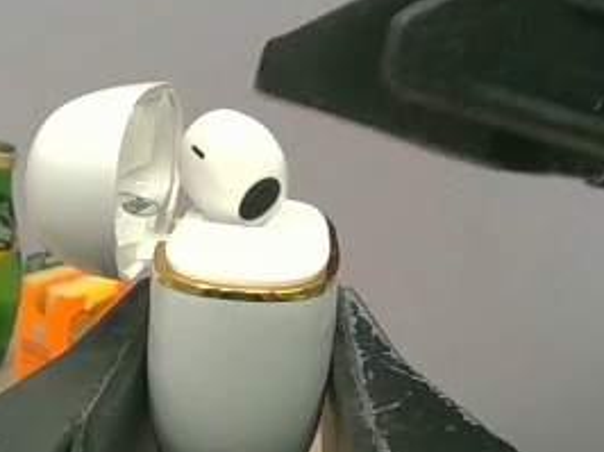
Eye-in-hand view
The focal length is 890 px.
i need the depth for the earbud at x=232, y=162
About 0.127 metres from the camera.

What width must the gripper clear to close on the earbud at x=232, y=162?
Approximately 0.016 metres.

how far is the earbud at x=232, y=162 from the charging case at x=244, y=296 in real life
0.024 metres or so.

Tell me the distance between the camera and the lid at x=103, y=182.
I'd estimate 0.122 metres.

